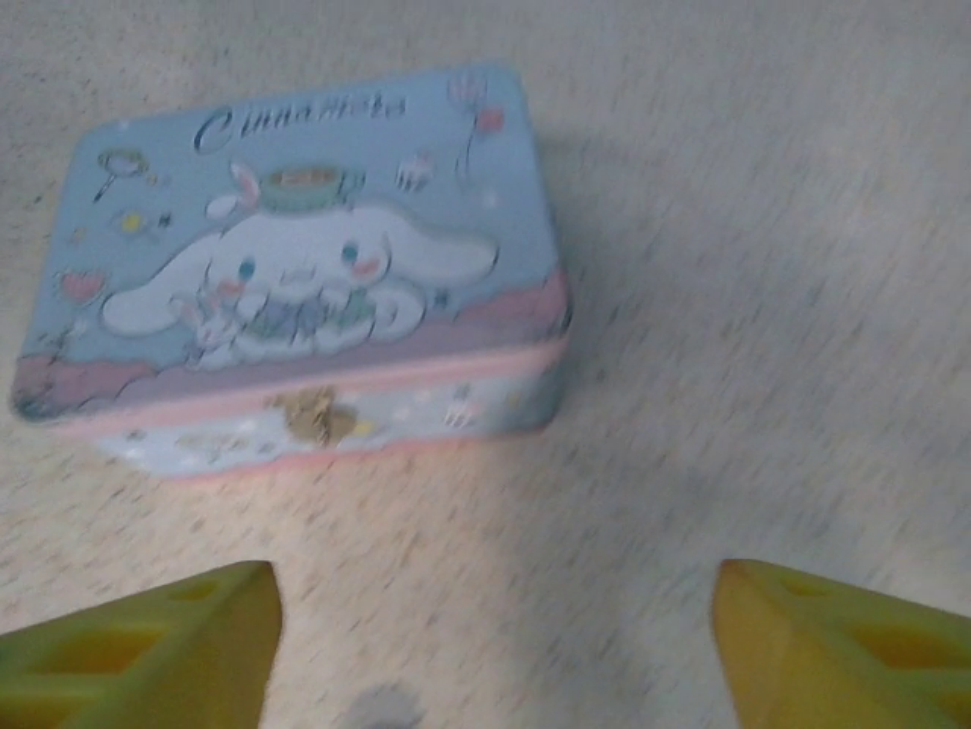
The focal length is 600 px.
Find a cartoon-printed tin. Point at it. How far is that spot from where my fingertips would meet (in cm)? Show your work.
Where the fingertips would meet: pixel (496, 591), depth ≈ 9.3 cm
Cartoon-printed tin: pixel (314, 274), depth ≈ 19.1 cm
Forward = object depth − fingertip depth = 19.1 − 9.3 = 9.8 cm
Right of the fingertips ≈ -5.7 cm
Down from the fingertips ≈ -6.6 cm
Total distance = √(forward² + right² + down²) = √(9.8² + (-5.7)² + (-6.6)²) = 13.1 cm
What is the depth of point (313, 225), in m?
0.20
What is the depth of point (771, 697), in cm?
7.6
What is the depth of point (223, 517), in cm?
23.4
